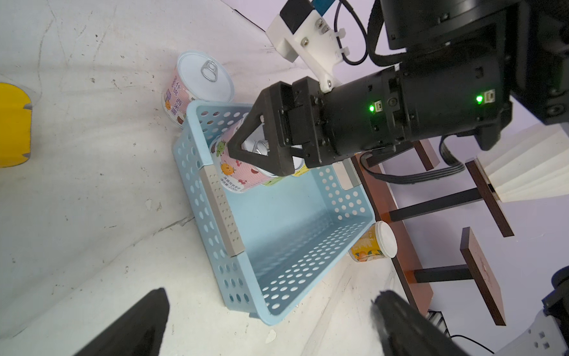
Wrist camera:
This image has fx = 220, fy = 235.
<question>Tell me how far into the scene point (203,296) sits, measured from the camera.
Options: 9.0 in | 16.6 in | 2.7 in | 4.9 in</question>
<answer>9.0 in</answer>
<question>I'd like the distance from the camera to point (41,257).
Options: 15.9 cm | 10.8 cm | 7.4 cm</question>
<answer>15.9 cm</answer>
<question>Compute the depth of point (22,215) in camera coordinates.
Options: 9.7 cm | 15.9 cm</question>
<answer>15.9 cm</answer>
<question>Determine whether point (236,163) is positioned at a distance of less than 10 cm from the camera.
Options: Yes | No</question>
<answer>No</answer>
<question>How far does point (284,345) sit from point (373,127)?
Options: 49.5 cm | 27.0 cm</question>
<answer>27.0 cm</answer>
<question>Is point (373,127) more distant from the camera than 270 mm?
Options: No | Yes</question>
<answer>No</answer>
